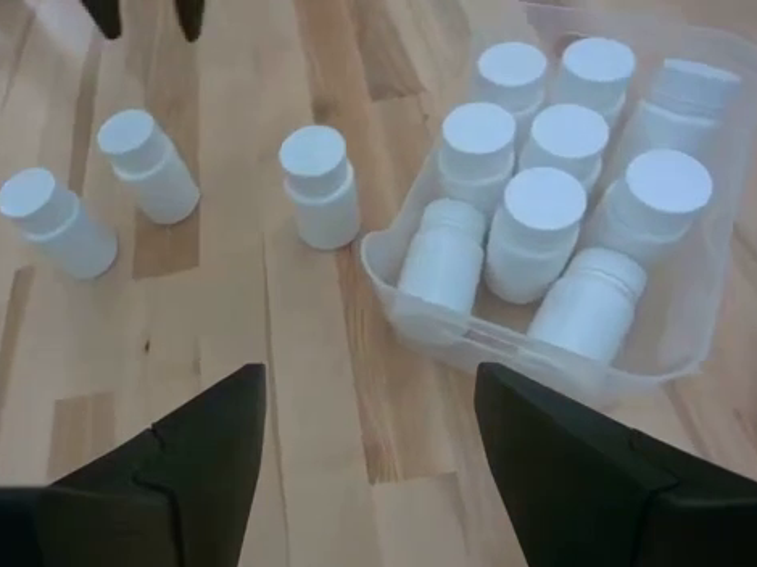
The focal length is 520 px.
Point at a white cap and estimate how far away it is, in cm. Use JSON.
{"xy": [479, 126], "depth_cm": 26.1}
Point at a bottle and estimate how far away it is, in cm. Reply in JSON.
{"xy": [39, 203], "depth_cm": 28.9}
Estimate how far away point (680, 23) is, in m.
0.375
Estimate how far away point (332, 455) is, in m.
0.270
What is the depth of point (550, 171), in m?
0.241
